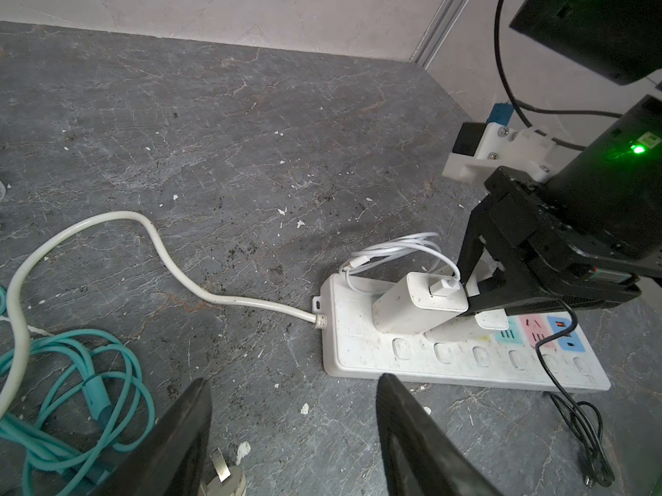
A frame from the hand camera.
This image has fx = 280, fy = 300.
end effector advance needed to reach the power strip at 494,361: 119 mm
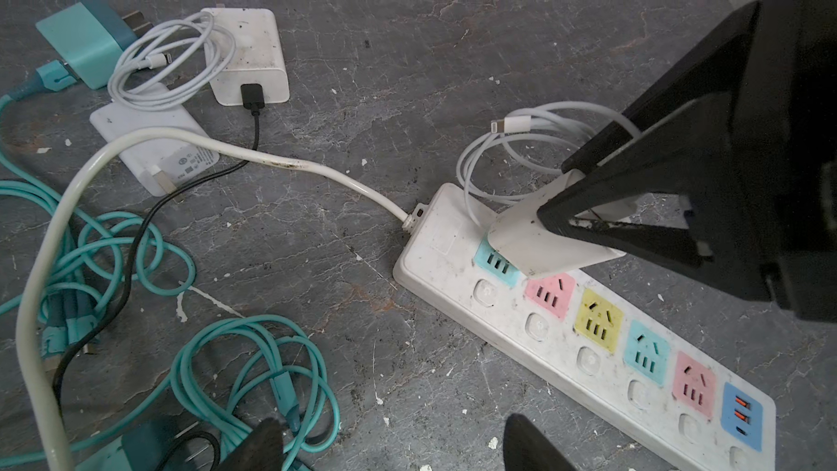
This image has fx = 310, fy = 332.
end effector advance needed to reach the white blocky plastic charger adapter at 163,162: 140 mm
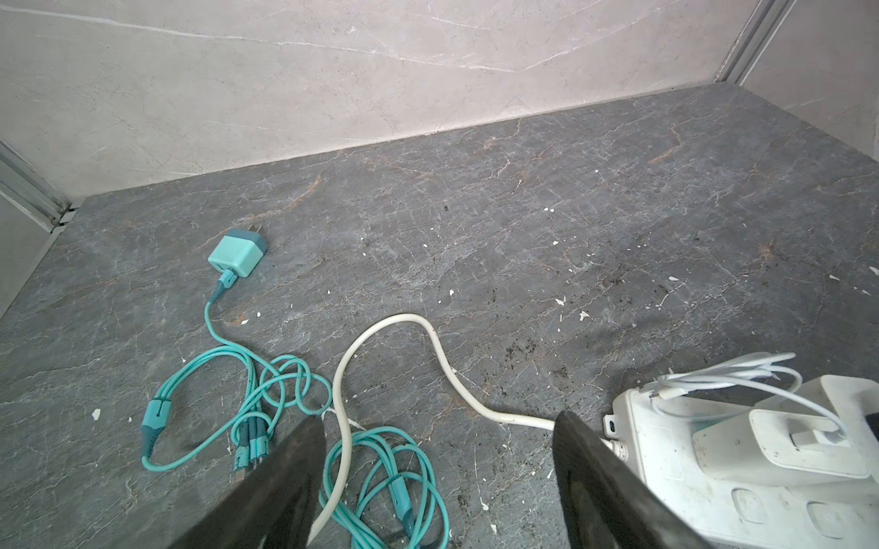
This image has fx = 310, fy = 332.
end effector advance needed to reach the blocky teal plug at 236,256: 245 mm
